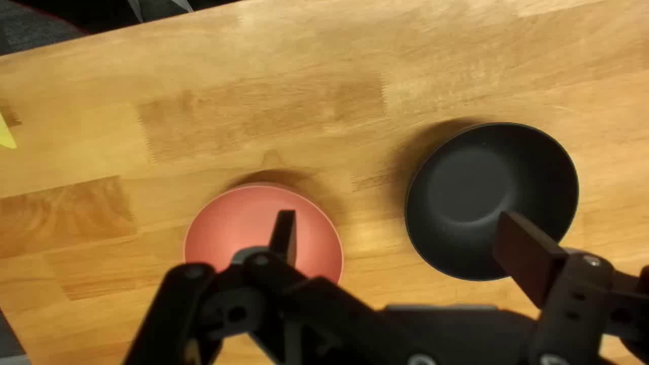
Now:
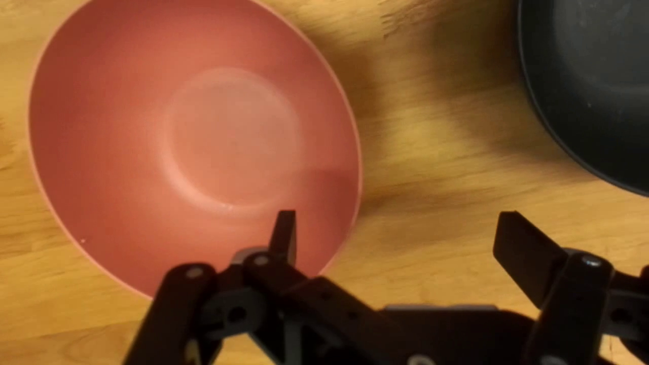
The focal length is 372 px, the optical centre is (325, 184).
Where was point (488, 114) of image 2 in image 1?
[400, 228]
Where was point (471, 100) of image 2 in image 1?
[392, 221]
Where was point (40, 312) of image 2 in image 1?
[131, 326]
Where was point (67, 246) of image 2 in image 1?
hidden
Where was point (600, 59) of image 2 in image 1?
[448, 209]
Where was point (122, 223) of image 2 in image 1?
hidden
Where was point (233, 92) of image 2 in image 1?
[274, 210]
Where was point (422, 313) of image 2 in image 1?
on the gripper
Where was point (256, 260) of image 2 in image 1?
on the gripper
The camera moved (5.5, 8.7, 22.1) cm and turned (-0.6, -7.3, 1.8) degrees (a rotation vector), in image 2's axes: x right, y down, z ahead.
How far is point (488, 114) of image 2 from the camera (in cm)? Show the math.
In image 1: (400, 228)
Lens distortion: small
Without the rotation = (400, 228) rotated by (0.6, 7.3, -1.8) degrees = (452, 222)
Parallax in y = 222 - 114 = 108 px
Pixels from centre = 222 - 184 = 38 px
Depth = (focal length * move down - pixels from centre * move ahead) / parallax = (372 * 8.7 - 38 * 22.1) / 108 = (3236.4 - 839.8) / 108 = 2396.6 / 108 = 22.2 cm
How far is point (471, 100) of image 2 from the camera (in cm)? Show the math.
In image 1: (392, 221)
Lens distortion: small
Without the rotation = (392, 221) rotated by (0.6, 7.3, -1.8) degrees = (443, 215)
Parallax in y = 215 - 100 = 115 px
Pixels from centre = 215 - 184 = 31 px
Depth = (focal length * move down - pixels from centre * move ahead) / parallax = (372 * 8.7 - 31 * 22.1) / 115 = (3236.4 - 685.1) / 115 = 2551.3 / 115 = 22.2 cm
